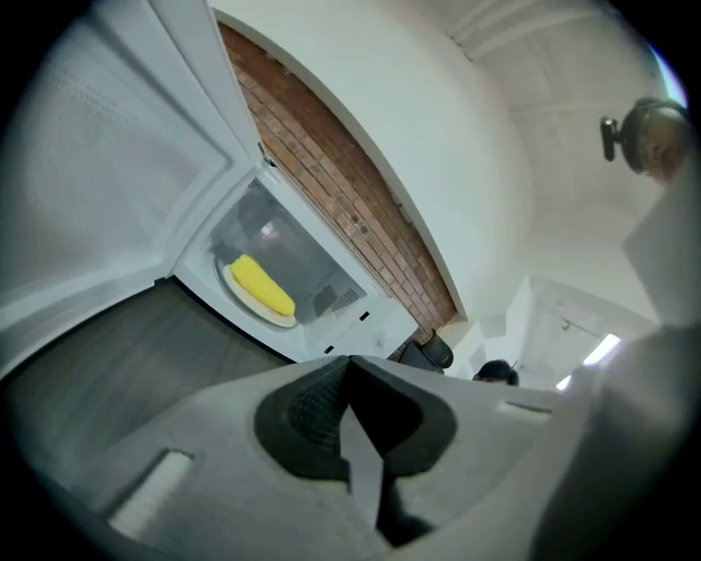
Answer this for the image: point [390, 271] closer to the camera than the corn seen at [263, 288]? No
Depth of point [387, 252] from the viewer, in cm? Somewhere near 86.2 centimetres.
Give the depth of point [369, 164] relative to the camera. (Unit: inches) About 27.0 inches from the camera.
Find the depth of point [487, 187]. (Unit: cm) Looks like 82.1 centimetres.
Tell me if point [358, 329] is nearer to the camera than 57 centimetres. Yes
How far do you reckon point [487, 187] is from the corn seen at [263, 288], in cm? Approximately 134.4 centimetres.
